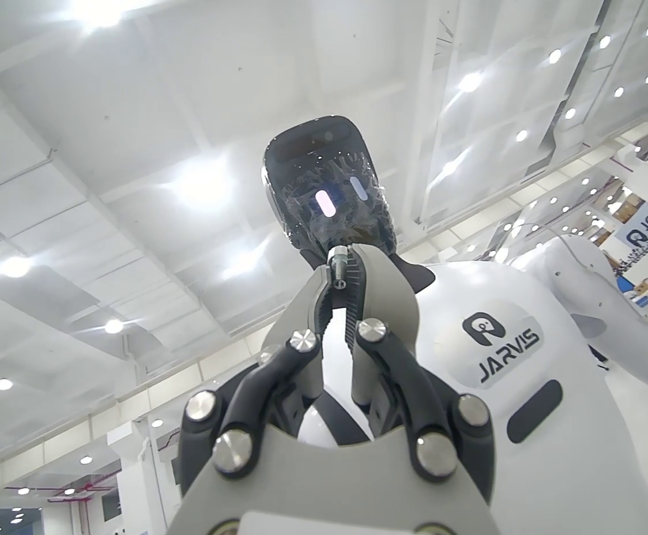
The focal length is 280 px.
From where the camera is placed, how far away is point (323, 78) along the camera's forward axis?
3.226 metres

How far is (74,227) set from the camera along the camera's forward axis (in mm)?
3357

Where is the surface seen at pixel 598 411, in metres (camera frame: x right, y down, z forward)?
(0.249, 0.131, 0.229)

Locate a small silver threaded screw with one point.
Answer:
(337, 264)

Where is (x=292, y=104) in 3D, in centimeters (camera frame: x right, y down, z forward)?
(-35.1, -200.2, 334.8)

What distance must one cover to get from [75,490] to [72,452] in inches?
64.02

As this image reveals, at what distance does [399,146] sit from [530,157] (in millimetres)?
2958

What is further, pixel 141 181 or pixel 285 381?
pixel 141 181

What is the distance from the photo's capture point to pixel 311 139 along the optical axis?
363 mm

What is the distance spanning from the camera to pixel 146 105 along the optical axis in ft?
9.843

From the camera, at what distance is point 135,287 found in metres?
4.190

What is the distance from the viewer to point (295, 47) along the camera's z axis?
9.663ft

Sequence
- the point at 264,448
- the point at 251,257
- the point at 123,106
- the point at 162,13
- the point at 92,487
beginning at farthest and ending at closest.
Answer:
the point at 92,487 > the point at 251,257 > the point at 123,106 > the point at 162,13 > the point at 264,448

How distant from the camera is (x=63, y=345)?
4.050 m

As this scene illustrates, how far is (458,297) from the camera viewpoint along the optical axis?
0.931ft

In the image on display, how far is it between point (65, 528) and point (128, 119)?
25.853 ft

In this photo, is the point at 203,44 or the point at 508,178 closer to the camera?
the point at 203,44

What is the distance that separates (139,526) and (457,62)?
27.050 feet
